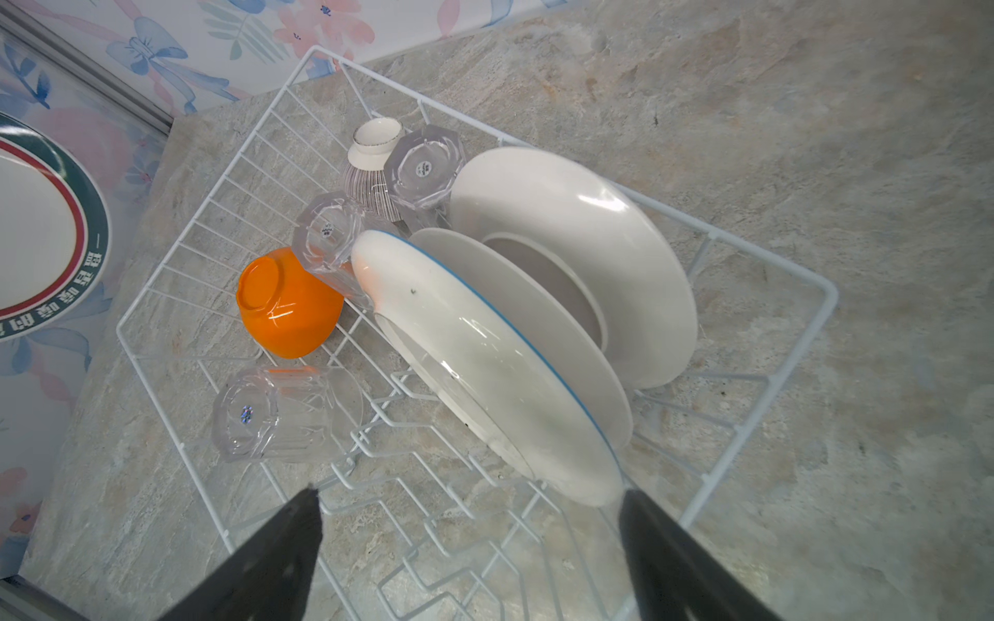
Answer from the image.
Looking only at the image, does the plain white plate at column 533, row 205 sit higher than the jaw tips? yes
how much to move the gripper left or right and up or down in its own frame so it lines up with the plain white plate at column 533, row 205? right 3.4 cm, up 5.3 cm
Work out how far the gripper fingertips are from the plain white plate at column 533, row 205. 13.4 cm
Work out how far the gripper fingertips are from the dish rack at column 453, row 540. 24.0 cm
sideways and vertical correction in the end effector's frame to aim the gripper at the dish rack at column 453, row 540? left 1.1 cm, down 20.8 cm
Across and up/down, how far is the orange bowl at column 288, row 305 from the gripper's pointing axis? left 17.0 cm, down 5.7 cm
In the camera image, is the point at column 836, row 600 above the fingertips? no
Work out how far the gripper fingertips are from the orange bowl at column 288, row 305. 29.9 cm
